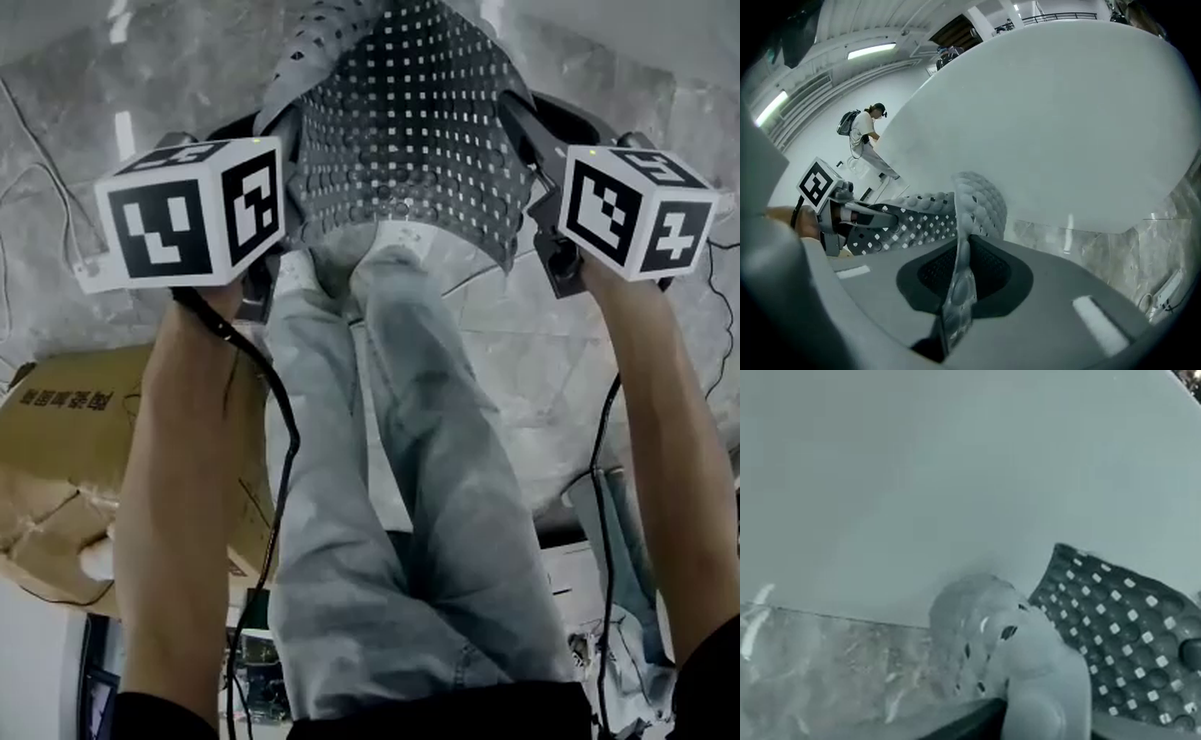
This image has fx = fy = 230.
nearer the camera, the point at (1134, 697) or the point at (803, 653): The point at (1134, 697).
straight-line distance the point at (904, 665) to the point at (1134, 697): 387 millimetres.
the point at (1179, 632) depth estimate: 138 millimetres.
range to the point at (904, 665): 414 millimetres.
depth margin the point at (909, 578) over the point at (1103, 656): 165 millimetres.
